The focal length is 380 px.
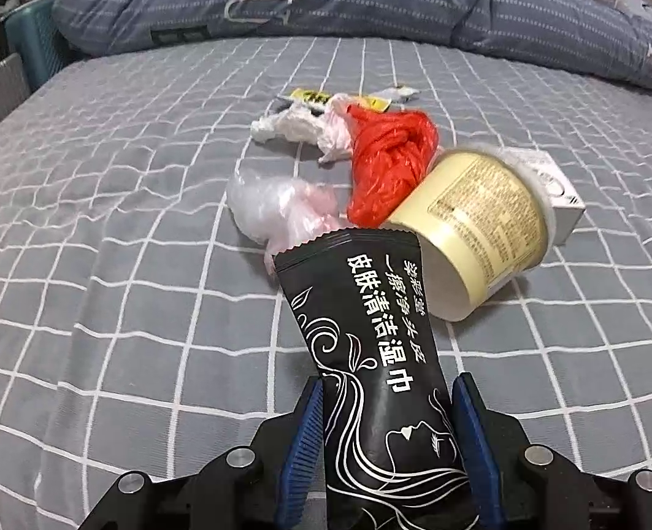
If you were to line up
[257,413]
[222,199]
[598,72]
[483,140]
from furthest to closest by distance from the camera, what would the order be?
[598,72] → [483,140] → [222,199] → [257,413]

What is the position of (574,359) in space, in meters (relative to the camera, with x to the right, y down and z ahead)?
(0.135, 0.050, 0.170)

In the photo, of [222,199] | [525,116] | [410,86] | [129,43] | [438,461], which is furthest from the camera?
[129,43]

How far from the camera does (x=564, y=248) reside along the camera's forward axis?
0.239 metres

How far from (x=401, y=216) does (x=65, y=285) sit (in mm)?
230

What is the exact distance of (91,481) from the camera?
13.5 centimetres

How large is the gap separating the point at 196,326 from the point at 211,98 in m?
0.360

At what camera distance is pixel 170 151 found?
0.339 m

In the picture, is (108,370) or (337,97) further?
(337,97)

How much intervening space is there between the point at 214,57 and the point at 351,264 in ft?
2.189

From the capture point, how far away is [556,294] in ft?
0.677

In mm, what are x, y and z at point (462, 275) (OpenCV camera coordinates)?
(60, 4, 160)

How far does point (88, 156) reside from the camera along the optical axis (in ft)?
1.155

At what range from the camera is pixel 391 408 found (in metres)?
0.096

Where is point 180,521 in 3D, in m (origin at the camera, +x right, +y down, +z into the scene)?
(-0.034, 0.052, 0.062)

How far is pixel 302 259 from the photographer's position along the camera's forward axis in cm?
13.3

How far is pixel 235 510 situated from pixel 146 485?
0.074ft

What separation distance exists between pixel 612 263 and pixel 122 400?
0.333m

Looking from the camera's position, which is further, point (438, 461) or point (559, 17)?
point (559, 17)

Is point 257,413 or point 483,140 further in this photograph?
point 483,140

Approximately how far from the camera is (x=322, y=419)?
104 mm

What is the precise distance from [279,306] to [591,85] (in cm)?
83.9

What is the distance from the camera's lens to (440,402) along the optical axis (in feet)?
0.327
